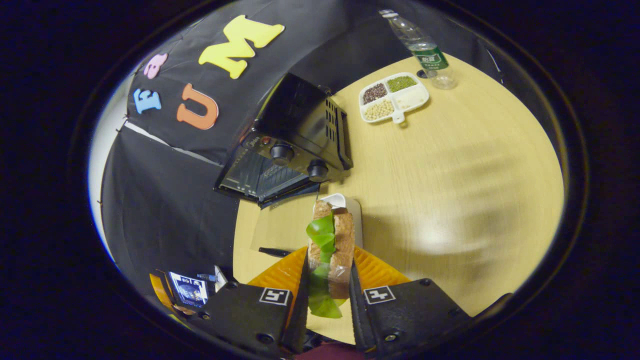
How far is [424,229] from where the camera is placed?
0.572 ft

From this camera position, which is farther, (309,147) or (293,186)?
(293,186)

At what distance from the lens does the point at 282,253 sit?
0.29m

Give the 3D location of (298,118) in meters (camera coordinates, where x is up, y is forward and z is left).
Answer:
(0.120, 0.242, 0.040)

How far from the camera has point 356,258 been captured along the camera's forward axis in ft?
0.36

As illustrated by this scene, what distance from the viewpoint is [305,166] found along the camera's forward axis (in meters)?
0.27

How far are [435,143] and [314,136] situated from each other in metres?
0.20

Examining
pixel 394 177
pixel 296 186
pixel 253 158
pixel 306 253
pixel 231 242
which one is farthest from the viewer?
pixel 231 242

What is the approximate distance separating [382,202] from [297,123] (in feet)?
0.63

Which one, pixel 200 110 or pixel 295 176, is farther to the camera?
pixel 200 110

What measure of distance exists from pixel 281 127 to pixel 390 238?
23.8 centimetres

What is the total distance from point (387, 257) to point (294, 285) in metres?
0.17

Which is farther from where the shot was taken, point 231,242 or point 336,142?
point 231,242

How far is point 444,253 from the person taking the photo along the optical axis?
5.50 inches

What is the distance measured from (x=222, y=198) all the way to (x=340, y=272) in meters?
1.29

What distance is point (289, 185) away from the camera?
0.38m

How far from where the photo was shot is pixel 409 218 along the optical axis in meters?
0.20

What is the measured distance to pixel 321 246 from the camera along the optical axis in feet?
0.35

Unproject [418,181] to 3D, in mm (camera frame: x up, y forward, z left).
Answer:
(3, 205, -139)

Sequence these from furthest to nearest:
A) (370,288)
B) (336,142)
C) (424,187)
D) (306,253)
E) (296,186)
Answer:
(296,186) → (336,142) → (424,187) → (306,253) → (370,288)

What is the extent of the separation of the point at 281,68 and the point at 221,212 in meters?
1.24

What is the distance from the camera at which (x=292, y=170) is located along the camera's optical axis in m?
0.40

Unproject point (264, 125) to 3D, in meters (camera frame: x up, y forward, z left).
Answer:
(0.088, 0.193, 0.078)
